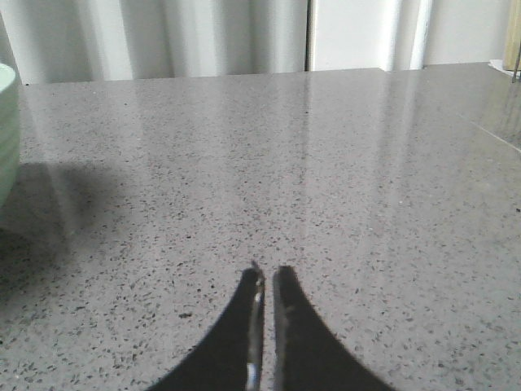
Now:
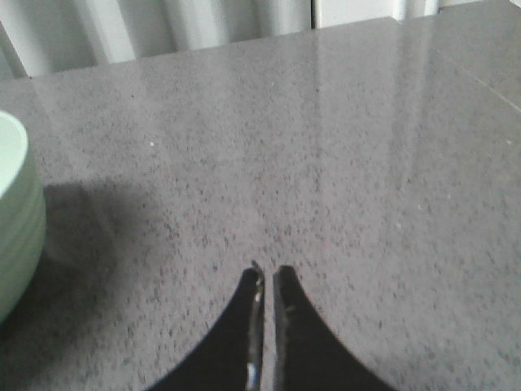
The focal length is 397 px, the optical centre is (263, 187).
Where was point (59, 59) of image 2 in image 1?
[58, 75]
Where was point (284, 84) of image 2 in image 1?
[275, 106]
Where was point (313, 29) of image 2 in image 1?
[306, 71]
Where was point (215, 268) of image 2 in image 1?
[188, 237]
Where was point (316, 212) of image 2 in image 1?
[297, 199]
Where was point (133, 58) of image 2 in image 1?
[130, 78]
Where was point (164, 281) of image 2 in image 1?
[133, 244]
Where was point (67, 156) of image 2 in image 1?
[50, 143]
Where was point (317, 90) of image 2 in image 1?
[307, 113]
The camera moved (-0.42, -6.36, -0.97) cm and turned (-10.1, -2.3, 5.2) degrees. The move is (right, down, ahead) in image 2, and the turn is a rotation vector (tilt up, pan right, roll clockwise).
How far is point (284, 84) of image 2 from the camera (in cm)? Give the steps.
Match in image 1: (275, 106)
Lens distortion: small
With the camera's turn undone = (275, 106) rotated by (10.1, 2.3, -5.2) degrees = (281, 28)
Disparity in y = 28 - 84 = -56 px
Pixels from centre = 28 - 187 = -159 px
Depth = (focal length · move down - pixels from centre · move ahead) / disparity = (397 · (-6.36) - (-159) · (-0.97)) / (-56) = (-2524.92 - 154.23) / (-56) = -2679.15 / (-56) = 47.8 cm
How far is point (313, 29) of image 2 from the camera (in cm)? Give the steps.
Match in image 1: (306, 71)
Lens distortion: small
With the camera's turn undone = (306, 71) rotated by (10.1, 2.3, -5.2) degrees = (311, -15)
Disparity in y = -15 - 29 = -44 px
Pixels from centre = -15 - 187 = -202 px
Depth = (focal length · move down - pixels from centre · move ahead) / disparity = (397 · (-6.36) - (-202) · (-0.97)) / (-44) = (-2524.92 - 195.94) / (-44) = -2720.86 / (-44) = 61.8 cm
